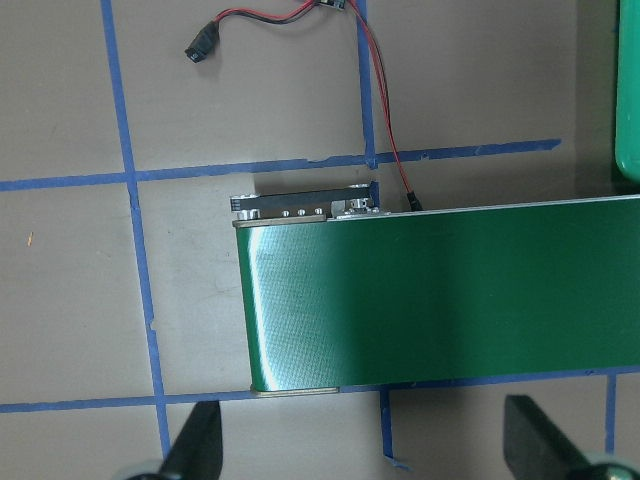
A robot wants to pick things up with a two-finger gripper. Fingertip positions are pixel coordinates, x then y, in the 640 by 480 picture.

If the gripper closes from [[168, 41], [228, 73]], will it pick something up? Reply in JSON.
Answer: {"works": true}

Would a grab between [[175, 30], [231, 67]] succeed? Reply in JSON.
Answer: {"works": true}

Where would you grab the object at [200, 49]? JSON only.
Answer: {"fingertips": [[190, 32], [223, 54]]}

